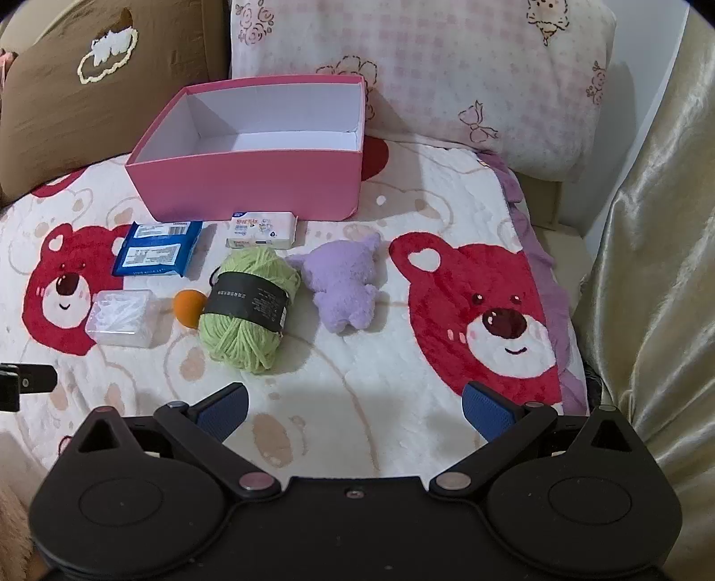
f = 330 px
So which is further, the small white tissue pack at pixel [261, 229] or the orange sponge egg at pixel [188, 305]? small white tissue pack
Give the 3D distance separating the green yarn ball at pixel [246, 308] and the small white tissue pack at pixel [261, 229]. In mm, please. Roughly is fine. Leave out the unit. 137
Figure out whether the green yarn ball at pixel [246, 308] or the empty pink box at pixel [250, 183] is nearer the camera. green yarn ball
Range to the pink-white pillow at pixel [424, 76]? In mm, please. Roughly is fine. Leave out the unit. 400
So how far away from us is the blue wipes pack at pixel [156, 248] in this picture? In mm, please. Roughly is fine. Leave out the unit. 360
what's the real distance the purple plush at pixel [343, 287] to the pink-white pillow at pixel [424, 76]
In mm, please. Roughly is fine. Leave out the unit. 354
Hey, which is nearer the camera, the surface at [377, 162] or the purple plush at pixel [343, 287]? purple plush at pixel [343, 287]
Tell me the distance from the camera to the surface at [331, 276]. In mm, please. Roughly is fine. Leave out the unit. 329
